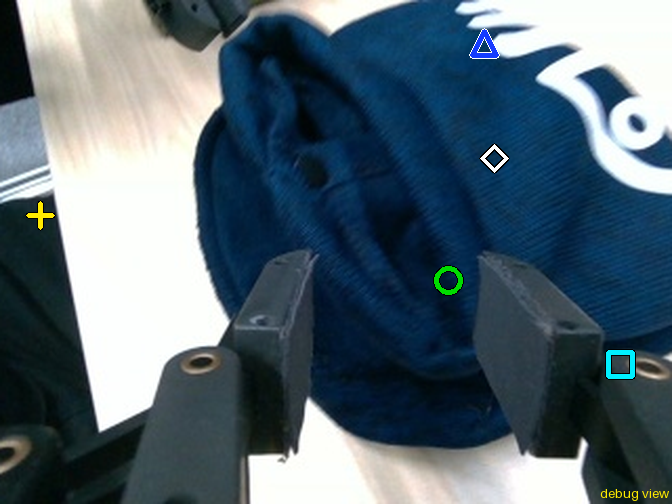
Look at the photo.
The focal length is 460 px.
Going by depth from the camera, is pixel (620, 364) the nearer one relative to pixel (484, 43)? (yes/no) yes
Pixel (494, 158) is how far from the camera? 0.152 m
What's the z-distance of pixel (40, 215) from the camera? 0.349 m
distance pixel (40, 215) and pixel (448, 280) 0.334 m
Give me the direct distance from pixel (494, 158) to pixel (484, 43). 0.061 m
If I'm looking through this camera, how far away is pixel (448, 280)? 0.138 m
